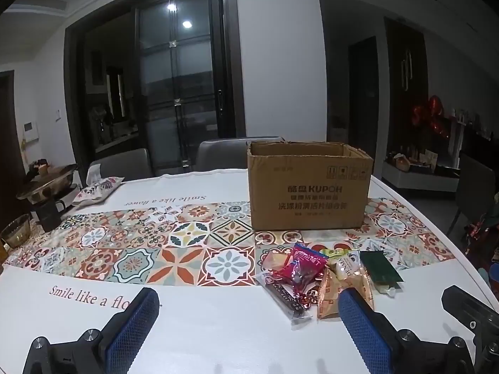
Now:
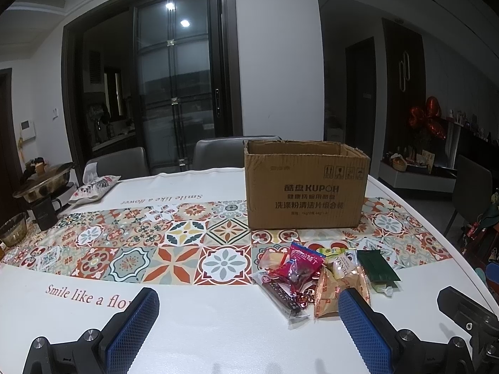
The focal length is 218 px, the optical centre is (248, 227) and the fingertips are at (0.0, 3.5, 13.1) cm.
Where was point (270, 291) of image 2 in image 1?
[274, 292]
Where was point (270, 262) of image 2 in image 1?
[274, 263]
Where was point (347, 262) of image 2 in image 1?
[350, 263]
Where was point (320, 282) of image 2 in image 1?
[323, 283]
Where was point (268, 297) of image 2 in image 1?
[272, 298]
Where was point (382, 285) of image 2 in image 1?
[385, 285]
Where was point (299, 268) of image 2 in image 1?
[302, 269]
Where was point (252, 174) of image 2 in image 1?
[255, 175]
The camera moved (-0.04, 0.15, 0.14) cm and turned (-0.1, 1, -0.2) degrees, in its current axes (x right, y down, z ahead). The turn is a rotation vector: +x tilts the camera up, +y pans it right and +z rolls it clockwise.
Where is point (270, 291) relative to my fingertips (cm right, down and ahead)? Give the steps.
In image 1: (274, 292)
Lens distortion: small
Corrected for the turn = (274, 292) rotated by (0.1, -1, 0.2) degrees = (270, 292)
Shift in y = 292 - 291 = 1 px, too small to triangulate
Depth by eye: about 28.4 cm
Right of the camera: about 3.0 cm
Down from the camera: about 8.6 cm
Offset = (right, down, depth) - fingertips = (3.0, 8.6, 28.4) - (0.0, 3.5, 13.1) = (3.0, 5.1, 15.3) cm
Would closing now pinch that exact spot? no
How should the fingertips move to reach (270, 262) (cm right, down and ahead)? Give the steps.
In image 1: (274, 263)
Lens distortion: small
Corrected for the turn = (274, 263) rotated by (0.1, -1, 0.2) degrees = (270, 263)
Shift in y = 263 - 262 = 1 px, too small to triangulate
Depth by eye: about 33.7 cm
Right of the camera = (x - centre x) * depth / focal length = (270 - 248) * 33.7 / 218 = 3.4 cm
Down from the camera = (y - centre y) * depth / focal length = (262 - 227) * 33.7 / 218 = 5.4 cm
Offset = (right, down, depth) - fingertips = (3.4, 5.4, 33.7) - (0.0, 3.5, 13.1) = (3.4, 1.9, 20.6) cm
Would closing now pinch that exact spot? no
